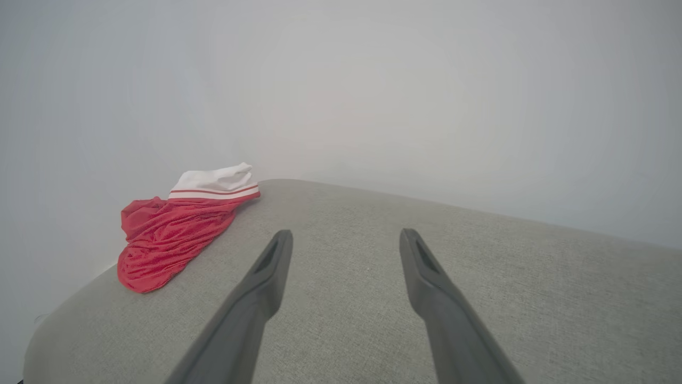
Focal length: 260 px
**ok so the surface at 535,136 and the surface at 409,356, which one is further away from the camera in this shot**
surface at 535,136

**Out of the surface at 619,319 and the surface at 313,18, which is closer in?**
surface at 619,319

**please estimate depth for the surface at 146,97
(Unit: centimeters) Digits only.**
78.1

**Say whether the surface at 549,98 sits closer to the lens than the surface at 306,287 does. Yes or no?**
No.

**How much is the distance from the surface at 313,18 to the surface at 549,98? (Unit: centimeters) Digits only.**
45.5

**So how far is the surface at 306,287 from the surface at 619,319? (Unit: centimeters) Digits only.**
29.2

